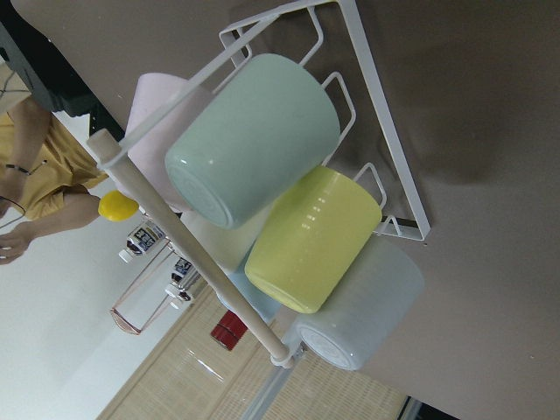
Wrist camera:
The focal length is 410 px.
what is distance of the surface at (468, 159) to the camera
About 30.1 centimetres.
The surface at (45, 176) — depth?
It's 145.0 centimetres away.
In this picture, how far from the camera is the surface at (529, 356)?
43.9 centimetres or so.
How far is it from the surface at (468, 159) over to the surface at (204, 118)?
Somewhere around 19.8 centimetres.
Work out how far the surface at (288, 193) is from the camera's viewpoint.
27.1 centimetres from the camera.
